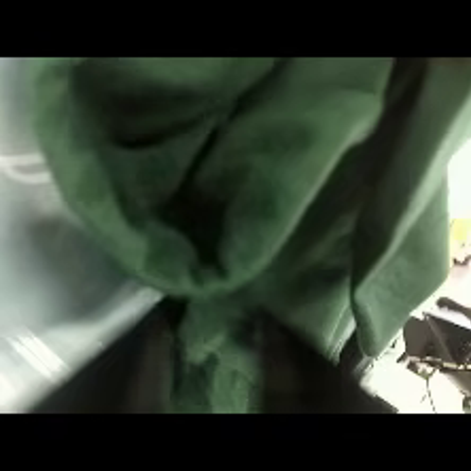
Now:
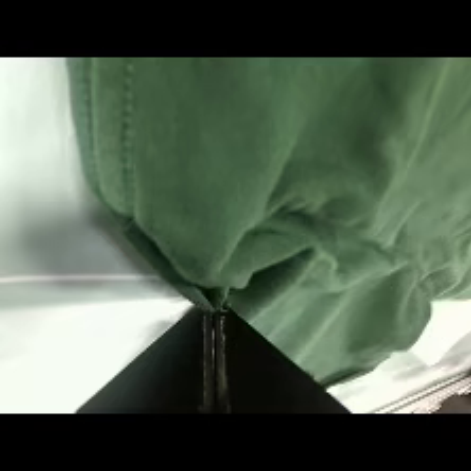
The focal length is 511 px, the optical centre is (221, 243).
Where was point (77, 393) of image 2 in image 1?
out of view
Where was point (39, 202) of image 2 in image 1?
out of view
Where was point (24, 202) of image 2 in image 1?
out of view
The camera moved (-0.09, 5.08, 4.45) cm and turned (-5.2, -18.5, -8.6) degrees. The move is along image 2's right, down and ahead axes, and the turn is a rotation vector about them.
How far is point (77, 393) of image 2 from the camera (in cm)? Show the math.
Same point in image 1: out of view, so can't triangulate
Depth ≈ 17.5 cm
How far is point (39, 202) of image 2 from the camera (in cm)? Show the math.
Same point in image 1: out of view, so can't triangulate
Depth ≈ 11.6 cm
